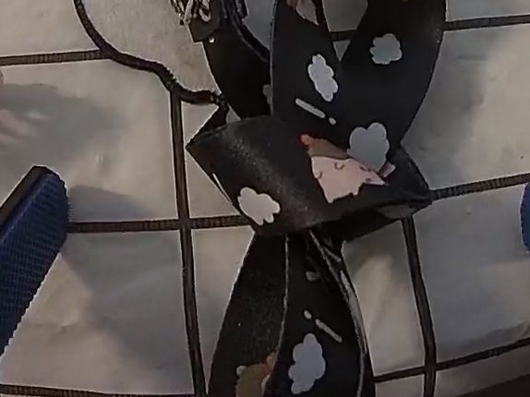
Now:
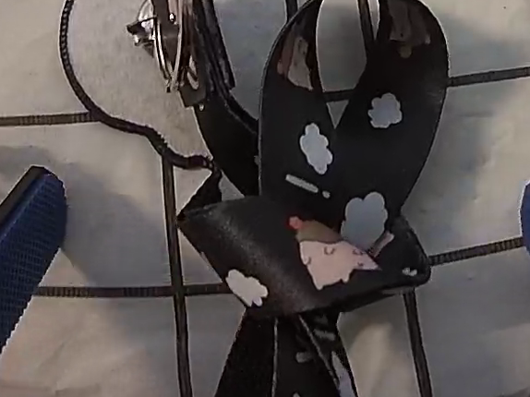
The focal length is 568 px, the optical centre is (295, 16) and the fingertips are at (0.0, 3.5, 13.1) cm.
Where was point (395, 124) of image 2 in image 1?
[395, 61]
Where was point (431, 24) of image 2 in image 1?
out of view
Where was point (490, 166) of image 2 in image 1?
[486, 107]
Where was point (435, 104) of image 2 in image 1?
[433, 44]
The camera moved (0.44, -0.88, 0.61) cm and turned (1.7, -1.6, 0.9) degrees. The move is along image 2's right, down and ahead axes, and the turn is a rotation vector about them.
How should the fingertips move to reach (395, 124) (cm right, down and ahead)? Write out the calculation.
Match in image 1: (395, 61)
Lens distortion: small
Without the rotation = (395, 61) rotated by (-1.7, 1.6, -0.9) degrees = (413, 77)
Shift in y = 77 - 124 = -47 px
Pixels from centre = 77 - 16 = 61 px
Depth = (focal length * move down - pixels from centre * move ahead) / shift = (568 * (-0.88) - 61 * 0.61) / (-47) = (-499.84 - 37.21) / (-47) = -537.05 / (-47) = 11.4 cm
Right of the camera = (x - centre x) * depth / focal length = (395 - 295) * 11.4 / 568 = 2.0 cm
Down from the camera = (y - centre y) * depth / focal length = (124 - 16) * 11.4 / 568 = 2.2 cm
Offset = (right, down, depth) - fingertips = (2.0, 2.2, 11.4) - (0.0, 3.5, 13.1) = (2.0, -1.3, -1.7) cm
If I closed now, would that point be between the fingertips? maybe
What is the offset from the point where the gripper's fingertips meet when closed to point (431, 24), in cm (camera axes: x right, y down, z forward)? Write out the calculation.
Match in image 1: out of view, so can't triangulate
Estimated depth: about 11.1 cm
Right of the camera = (x - centre x) * depth / focal length = (431 - 295) * 11.1 / 568 = 2.7 cm
Down from the camera = (y - centre y) * depth / focal length = (24 - 16) * 11.1 / 568 = 0.2 cm
Offset = (right, down, depth) - fingertips = (2.7, 0.2, 11.1) - (0.0, 3.5, 13.1) = (2.7, -3.3, -2.0) cm
If I closed now, would that point be between the fingertips? no
